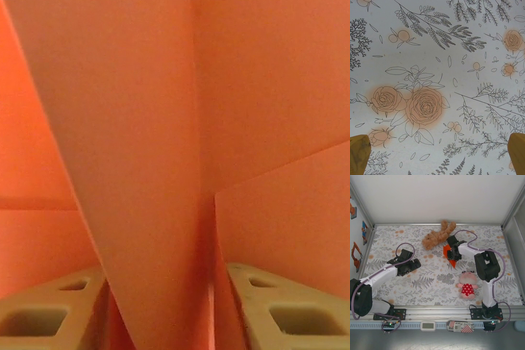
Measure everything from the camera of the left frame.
[request] Where does the paper plane at pixel 174,90 lie vertically with respect to the gripper's line of approach, according to the wrist camera (cm)?
[reply] up by 4.8
